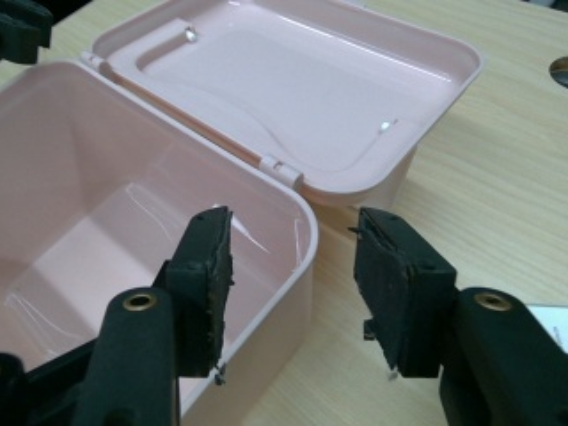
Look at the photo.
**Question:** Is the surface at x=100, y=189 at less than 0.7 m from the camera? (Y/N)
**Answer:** Y.

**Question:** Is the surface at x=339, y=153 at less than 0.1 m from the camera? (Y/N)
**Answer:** N.

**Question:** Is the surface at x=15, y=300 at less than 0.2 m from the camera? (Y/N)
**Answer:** N.

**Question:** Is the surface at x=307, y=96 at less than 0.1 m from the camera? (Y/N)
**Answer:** N.

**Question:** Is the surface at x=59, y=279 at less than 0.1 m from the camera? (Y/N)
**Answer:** N.

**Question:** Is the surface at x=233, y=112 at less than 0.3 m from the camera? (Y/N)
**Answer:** Y.

